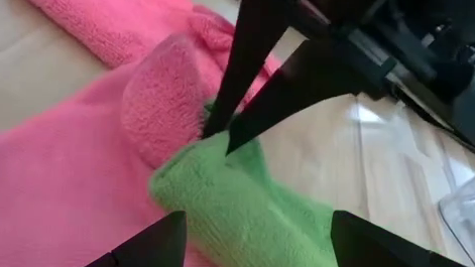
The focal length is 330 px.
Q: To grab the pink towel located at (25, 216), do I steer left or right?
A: left
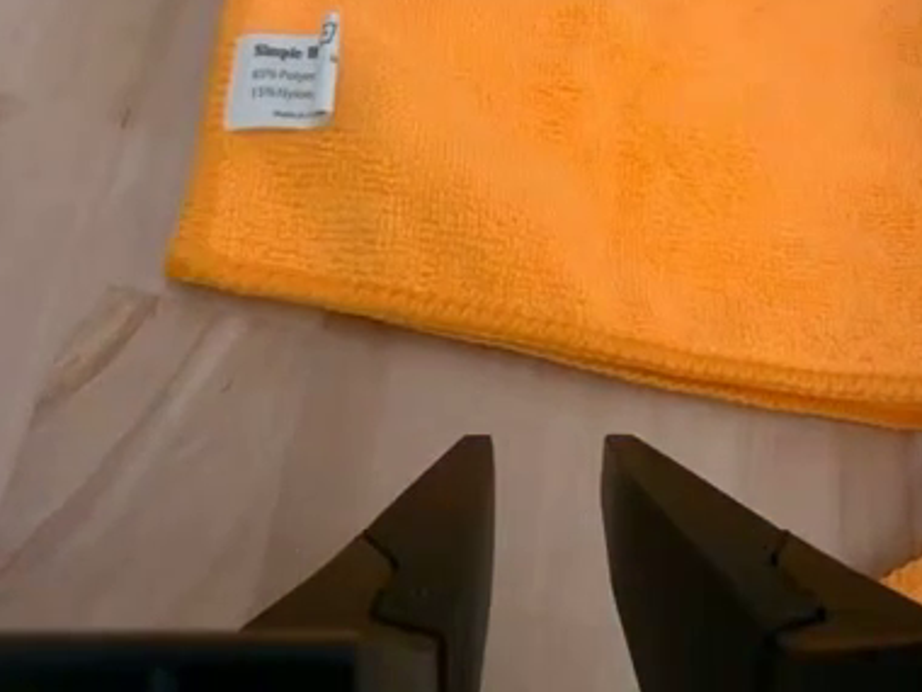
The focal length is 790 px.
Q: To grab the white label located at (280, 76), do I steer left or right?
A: left
